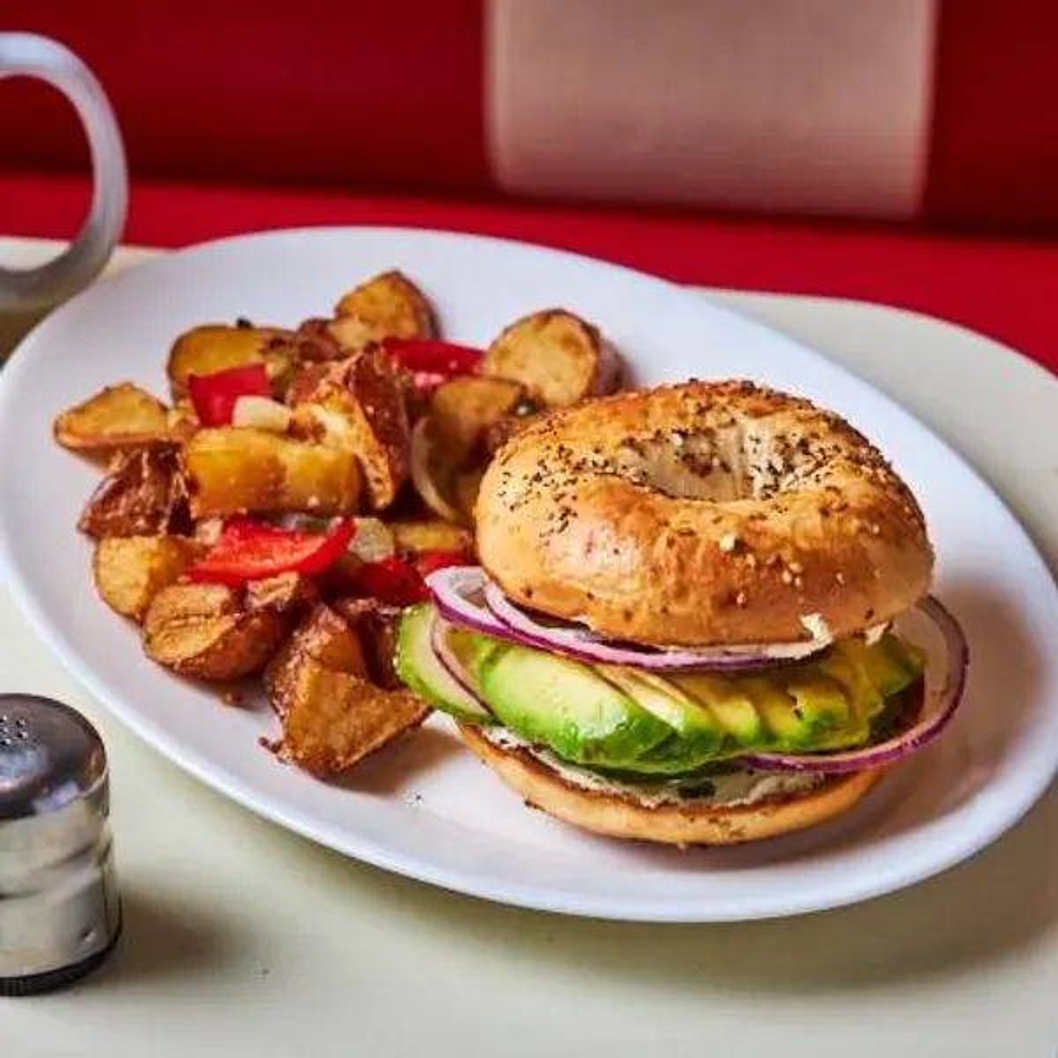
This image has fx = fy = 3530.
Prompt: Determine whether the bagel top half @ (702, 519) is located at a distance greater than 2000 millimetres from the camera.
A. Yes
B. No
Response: B

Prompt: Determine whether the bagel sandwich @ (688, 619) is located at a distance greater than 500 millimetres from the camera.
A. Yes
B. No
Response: A

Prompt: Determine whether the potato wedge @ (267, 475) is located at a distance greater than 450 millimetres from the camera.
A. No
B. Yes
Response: B

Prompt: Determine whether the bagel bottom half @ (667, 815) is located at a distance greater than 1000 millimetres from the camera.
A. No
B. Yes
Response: A

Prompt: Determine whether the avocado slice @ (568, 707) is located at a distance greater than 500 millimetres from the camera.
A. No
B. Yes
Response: B

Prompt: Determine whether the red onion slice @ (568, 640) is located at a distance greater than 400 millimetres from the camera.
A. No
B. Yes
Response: B

